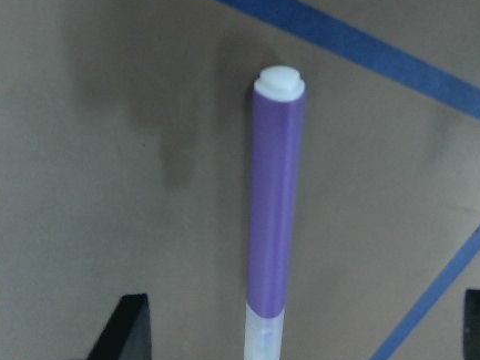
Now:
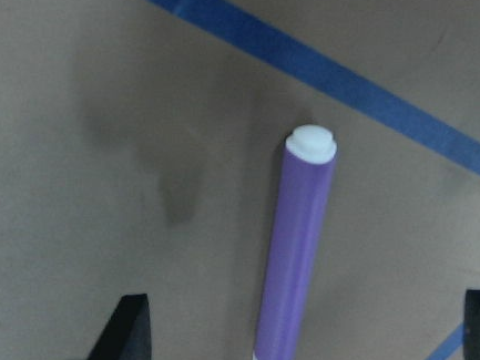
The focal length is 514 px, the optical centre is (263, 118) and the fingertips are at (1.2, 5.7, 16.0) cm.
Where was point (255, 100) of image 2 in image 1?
[219, 43]
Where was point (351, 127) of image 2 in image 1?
[319, 66]
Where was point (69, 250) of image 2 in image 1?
[53, 211]
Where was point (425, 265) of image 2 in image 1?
[408, 203]
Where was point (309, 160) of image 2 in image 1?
[278, 99]
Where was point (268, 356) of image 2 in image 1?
[260, 302]
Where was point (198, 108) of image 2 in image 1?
[163, 55]
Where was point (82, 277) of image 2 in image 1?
[70, 236]
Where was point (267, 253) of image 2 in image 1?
[248, 199]
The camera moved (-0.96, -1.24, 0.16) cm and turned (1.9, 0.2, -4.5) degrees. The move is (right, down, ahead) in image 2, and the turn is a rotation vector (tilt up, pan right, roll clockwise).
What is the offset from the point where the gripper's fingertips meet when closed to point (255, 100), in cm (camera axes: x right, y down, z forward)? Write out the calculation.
In image 1: (219, 43)
Lens distortion: small
With the camera's turn undone = (219, 43) rotated by (-1.9, -0.2, 4.5) degrees = (223, 57)
Shift in y = 57 - 100 = -43 px
Pixels from centre = 57 - 118 = -61 px
Depth = (focal length · move down - pixels from centre · move ahead) / shift = (514 · (-1.24) - (-61) · 0.16) / (-43) = (-637.36 - (-9.76)) / (-43) = -627.6 / (-43) = 14.6 cm
Right of the camera = (x - centre x) · depth / focal length = (255 - 263) · 14.6 / 514 = -0.2 cm
Down from the camera = (y - centre y) · depth / focal length = (100 - 118) · 14.6 / 514 = -0.5 cm
Offset = (right, down, depth) - fingertips = (-0.2, -0.5, 14.6) - (1.2, 5.7, 16.0) = (-1.4, -6.2, -1.4) cm
Would closing now pinch that exact spot? no
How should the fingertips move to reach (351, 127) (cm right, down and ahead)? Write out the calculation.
In image 1: (319, 66)
Lens distortion: small
With the camera's turn undone = (319, 66) rotated by (-1.9, -0.2, 4.5) degrees = (320, 88)
Shift in y = 88 - 127 = -39 px
Pixels from centre = 88 - 118 = -30 px
Depth = (focal length · move down - pixels from centre · move ahead) / shift = (514 · (-1.24) - (-30) · 0.16) / (-39) = (-637.36 - (-4.8)) / (-39) = -632.56 / (-39) = 16.2 cm
Right of the camera = (x - centre x) · depth / focal length = (351 - 263) · 16.2 / 514 = 2.8 cm
Down from the camera = (y - centre y) · depth / focal length = (127 - 118) · 16.2 / 514 = 0.3 cm
Offset = (right, down, depth) - fingertips = (2.8, 0.3, 16.2) - (1.2, 5.7, 16.0) = (1.6, -5.4, 0.2) cm
Would closing now pinch that exact spot? no
